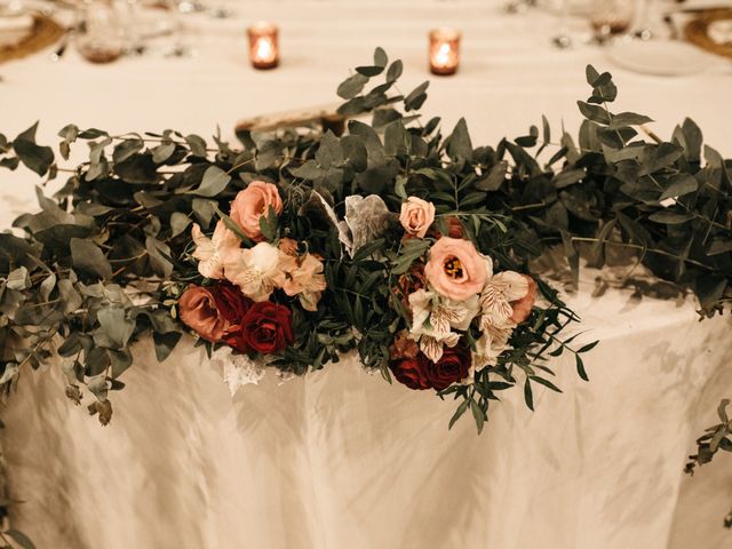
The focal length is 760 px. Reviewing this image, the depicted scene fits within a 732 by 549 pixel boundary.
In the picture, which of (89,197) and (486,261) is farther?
(89,197)

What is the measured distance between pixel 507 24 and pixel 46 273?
3.57ft

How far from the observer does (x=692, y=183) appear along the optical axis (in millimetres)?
810

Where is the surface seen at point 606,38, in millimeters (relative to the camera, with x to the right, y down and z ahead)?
(473, -464, 1493)

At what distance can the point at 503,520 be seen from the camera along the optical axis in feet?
3.32

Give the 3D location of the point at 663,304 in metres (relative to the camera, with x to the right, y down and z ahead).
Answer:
(0.36, 0.04, 0.91)

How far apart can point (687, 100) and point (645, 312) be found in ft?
1.74

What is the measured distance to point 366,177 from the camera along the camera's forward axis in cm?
82

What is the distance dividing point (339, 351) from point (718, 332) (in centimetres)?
46

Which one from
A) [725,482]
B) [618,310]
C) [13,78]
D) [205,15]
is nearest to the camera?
[618,310]

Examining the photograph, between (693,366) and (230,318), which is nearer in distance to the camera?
(230,318)

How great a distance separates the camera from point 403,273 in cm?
75

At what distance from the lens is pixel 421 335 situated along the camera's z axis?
2.48ft

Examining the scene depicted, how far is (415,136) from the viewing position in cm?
90

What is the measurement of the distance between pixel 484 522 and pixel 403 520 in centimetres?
11

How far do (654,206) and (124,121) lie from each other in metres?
0.81

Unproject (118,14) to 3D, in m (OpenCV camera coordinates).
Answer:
(-0.48, -0.51, 1.48)

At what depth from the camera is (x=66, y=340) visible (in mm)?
834

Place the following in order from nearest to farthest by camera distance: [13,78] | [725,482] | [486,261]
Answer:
[486,261] < [725,482] < [13,78]

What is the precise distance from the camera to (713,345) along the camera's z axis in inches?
36.4

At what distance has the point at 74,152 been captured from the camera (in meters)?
1.13

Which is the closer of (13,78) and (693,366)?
(693,366)

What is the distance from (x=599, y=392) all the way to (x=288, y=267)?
418 millimetres
